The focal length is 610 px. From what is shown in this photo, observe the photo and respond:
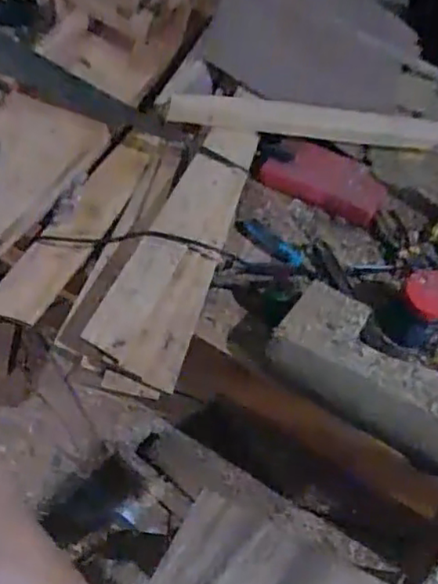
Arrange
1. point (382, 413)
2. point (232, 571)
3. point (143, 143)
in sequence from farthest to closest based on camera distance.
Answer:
point (143, 143) > point (382, 413) > point (232, 571)

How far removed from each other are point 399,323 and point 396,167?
364 millimetres

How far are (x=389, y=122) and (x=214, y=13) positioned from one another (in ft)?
1.537

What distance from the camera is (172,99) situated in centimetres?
127.7

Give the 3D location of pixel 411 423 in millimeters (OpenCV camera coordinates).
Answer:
(297, 207, 970)

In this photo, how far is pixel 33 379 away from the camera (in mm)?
1478

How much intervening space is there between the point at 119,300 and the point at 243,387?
0.961 feet

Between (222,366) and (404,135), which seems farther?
(404,135)

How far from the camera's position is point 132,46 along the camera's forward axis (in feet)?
4.791

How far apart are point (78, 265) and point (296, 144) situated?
530 mm

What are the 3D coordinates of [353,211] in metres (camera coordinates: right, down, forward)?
(0.272, -0.157, 1.343)

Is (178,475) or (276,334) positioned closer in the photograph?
(276,334)

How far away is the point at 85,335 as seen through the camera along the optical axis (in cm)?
96.3

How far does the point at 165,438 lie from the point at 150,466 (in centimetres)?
7.8

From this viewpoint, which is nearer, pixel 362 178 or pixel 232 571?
pixel 232 571

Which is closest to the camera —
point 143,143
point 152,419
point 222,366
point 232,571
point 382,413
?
point 232,571

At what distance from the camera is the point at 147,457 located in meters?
1.399

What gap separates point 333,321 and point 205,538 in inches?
24.70

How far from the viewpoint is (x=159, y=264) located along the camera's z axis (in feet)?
3.537

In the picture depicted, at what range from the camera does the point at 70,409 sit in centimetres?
146.3

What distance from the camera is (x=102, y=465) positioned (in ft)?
4.597

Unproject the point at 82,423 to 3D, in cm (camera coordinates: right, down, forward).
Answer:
(-33.2, 32.0, 144.9)

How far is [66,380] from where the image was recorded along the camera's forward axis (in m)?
1.487
